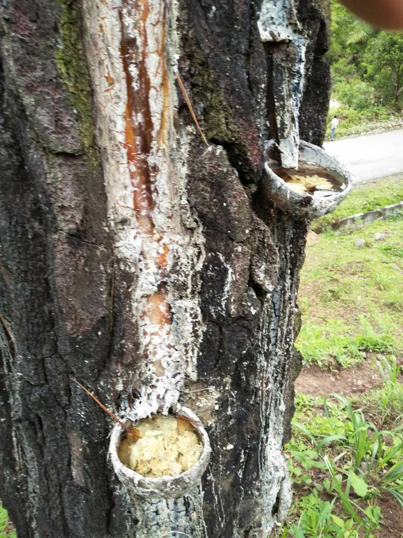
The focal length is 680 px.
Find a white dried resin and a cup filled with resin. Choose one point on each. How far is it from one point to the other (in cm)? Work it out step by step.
White dried resin: pixel (161, 447), depth ≈ 83.4 cm
Cup filled with resin: pixel (160, 454), depth ≈ 82.4 cm
Difference across the image ≈ 0.6 cm
Depth difference = 83.4 − 82.4 = 1.0 cm
Distance = √(difference across the image² + depth difference²) = √(0.6² + 1.0²) = 1.2 cm
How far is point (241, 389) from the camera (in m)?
0.911
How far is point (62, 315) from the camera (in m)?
0.806
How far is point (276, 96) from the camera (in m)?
0.833
